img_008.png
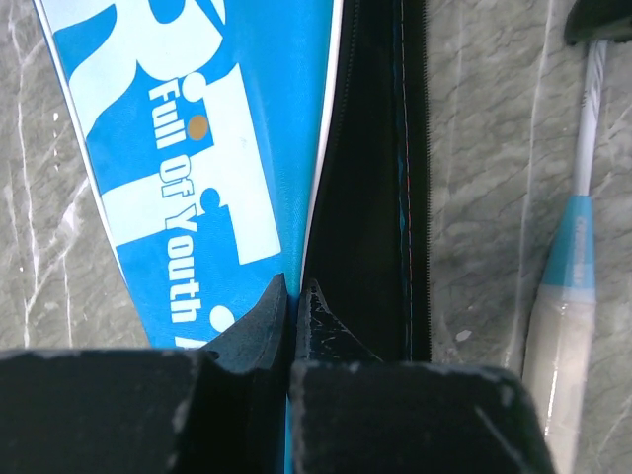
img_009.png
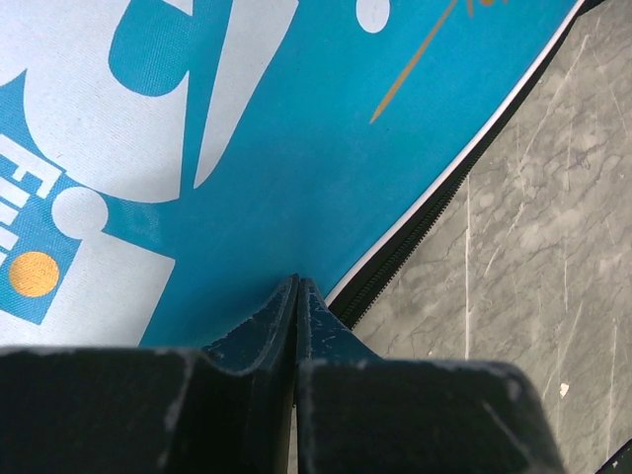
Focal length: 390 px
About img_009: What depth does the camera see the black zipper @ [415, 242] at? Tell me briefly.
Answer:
Roughly 6.8 in from the viewpoint.
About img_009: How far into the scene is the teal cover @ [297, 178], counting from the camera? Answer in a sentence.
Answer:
It's 5.8 in away.
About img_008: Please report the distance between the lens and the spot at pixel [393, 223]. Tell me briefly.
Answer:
Somewhere near 8.0 in.
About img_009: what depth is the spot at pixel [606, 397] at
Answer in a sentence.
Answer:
It's 9.9 in away.
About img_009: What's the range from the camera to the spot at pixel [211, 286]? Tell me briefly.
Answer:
Roughly 5.6 in.
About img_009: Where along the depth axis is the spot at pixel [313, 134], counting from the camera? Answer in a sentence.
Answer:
I'd estimate 5.8 in.
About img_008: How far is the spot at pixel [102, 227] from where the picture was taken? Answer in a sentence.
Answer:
It's about 8.9 in away.
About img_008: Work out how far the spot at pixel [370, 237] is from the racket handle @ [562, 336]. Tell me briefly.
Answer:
Around 4.0 in.
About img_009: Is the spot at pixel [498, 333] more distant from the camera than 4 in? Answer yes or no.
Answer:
yes
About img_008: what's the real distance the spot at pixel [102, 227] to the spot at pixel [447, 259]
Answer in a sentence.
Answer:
It comes to 7.8 in.
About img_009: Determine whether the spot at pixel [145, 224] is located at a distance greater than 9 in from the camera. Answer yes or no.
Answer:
no
